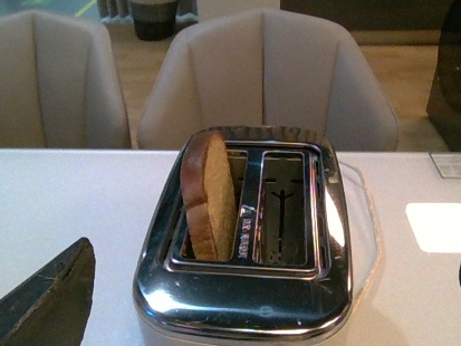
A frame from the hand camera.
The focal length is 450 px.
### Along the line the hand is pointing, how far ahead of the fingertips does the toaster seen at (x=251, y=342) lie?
The toaster seen at (x=251, y=342) is 9.9 centimetres ahead.

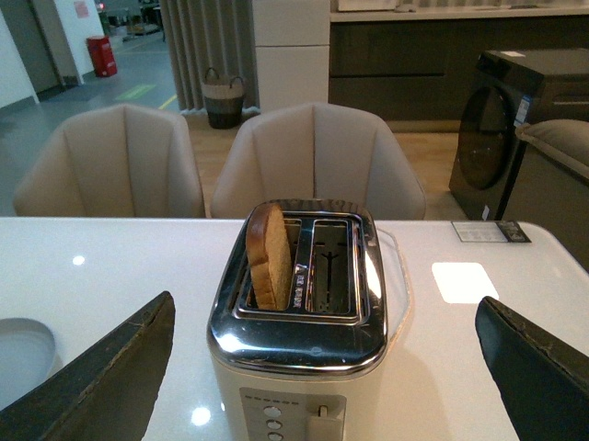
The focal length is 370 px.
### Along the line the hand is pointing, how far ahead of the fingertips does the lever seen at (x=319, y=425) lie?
The lever seen at (x=319, y=425) is 9.0 centimetres ahead.

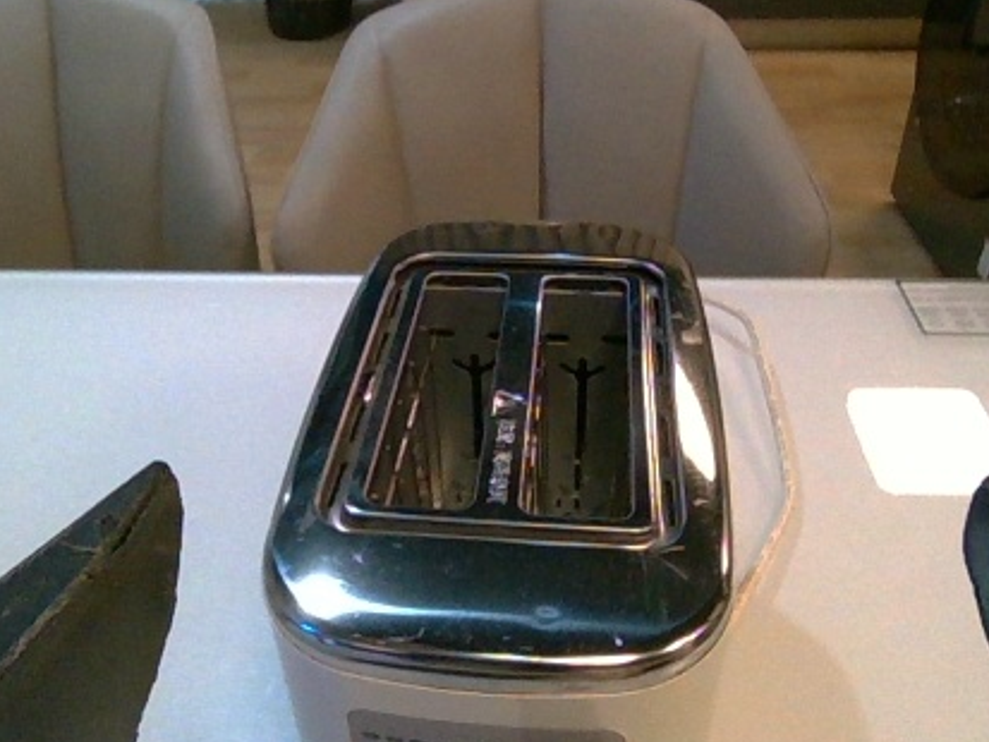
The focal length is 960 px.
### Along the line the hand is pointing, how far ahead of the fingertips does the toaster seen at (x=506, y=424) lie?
The toaster seen at (x=506, y=424) is 19.8 centimetres ahead.

